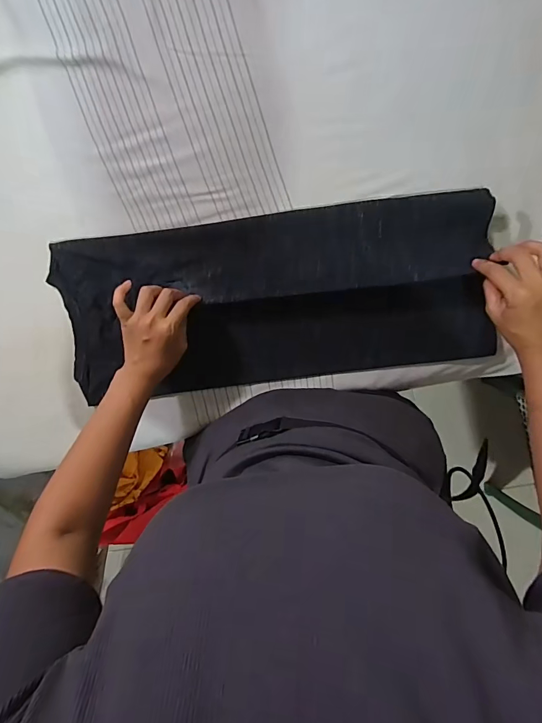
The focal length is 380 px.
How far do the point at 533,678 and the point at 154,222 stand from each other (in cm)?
59.0

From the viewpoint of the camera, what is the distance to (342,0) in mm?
475

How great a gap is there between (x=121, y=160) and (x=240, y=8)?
9.40 inches

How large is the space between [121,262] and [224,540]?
458 millimetres

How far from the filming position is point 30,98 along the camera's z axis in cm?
52.6

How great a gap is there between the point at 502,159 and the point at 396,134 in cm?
14.6

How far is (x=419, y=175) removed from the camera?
54.3 centimetres

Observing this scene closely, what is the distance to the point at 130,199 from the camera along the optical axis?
1.812ft

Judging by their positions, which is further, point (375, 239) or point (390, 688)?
point (375, 239)

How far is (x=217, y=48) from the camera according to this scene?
0.49m

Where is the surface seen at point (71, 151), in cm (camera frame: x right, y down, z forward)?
(-27.9, -29.3, 53.7)

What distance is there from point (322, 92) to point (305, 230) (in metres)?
0.17

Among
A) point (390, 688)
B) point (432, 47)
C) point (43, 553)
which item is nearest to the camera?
point (390, 688)

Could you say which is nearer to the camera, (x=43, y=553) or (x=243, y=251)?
(x=43, y=553)

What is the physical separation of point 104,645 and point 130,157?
0.56 metres

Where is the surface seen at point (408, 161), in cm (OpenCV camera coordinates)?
(19.2, -27.9, 53.8)

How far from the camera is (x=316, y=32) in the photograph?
19.18 inches

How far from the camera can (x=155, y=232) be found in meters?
0.56

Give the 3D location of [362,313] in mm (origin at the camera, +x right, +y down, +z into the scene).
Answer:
(143, -75, 601)

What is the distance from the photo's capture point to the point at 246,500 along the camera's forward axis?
268 millimetres

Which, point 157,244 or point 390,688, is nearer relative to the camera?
point 390,688

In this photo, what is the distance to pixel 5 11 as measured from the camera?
0.50 metres

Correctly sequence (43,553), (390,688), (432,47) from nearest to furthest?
(390,688)
(43,553)
(432,47)
